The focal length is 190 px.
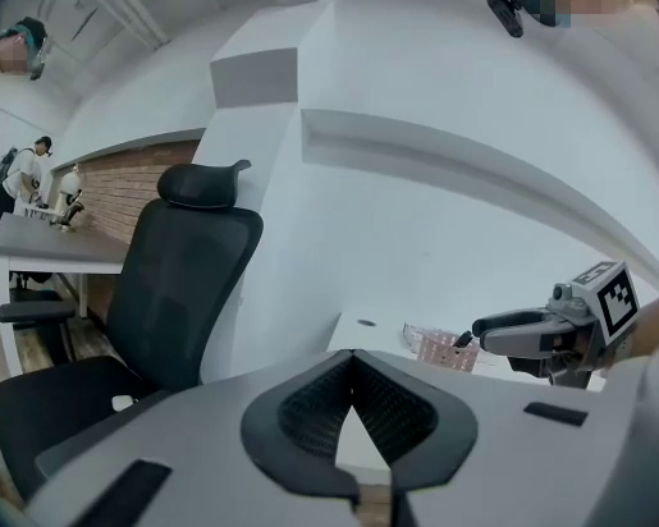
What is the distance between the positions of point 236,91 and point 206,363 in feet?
3.44

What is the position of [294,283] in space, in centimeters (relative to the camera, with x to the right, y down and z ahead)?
(-13.7, 7.9, 76.6)

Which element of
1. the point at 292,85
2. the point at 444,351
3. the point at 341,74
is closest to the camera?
the point at 444,351

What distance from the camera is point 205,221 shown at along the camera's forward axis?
0.48 m

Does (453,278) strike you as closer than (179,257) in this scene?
No

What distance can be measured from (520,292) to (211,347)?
1238 millimetres

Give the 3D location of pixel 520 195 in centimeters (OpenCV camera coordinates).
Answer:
(87.3, -31.0, 61.3)

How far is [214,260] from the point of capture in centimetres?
44.8

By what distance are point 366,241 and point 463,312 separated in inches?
19.48

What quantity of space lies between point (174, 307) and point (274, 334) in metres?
0.43

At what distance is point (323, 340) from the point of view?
74.9cm

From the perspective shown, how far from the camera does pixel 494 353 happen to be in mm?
158

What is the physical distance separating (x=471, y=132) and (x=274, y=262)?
0.91 meters

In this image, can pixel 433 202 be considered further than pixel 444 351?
Yes

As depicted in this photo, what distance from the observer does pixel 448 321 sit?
673 millimetres

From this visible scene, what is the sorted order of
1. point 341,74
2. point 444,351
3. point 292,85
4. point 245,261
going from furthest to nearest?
1. point 341,74
2. point 292,85
3. point 245,261
4. point 444,351

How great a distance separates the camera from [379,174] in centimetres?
71.8

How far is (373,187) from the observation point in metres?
0.72

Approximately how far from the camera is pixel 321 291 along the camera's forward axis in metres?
0.75

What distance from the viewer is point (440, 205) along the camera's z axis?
26.66 inches

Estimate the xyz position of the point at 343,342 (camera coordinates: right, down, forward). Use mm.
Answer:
(31, 189, 447)

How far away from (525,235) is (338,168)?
89.6 centimetres

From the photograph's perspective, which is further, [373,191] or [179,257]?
[373,191]
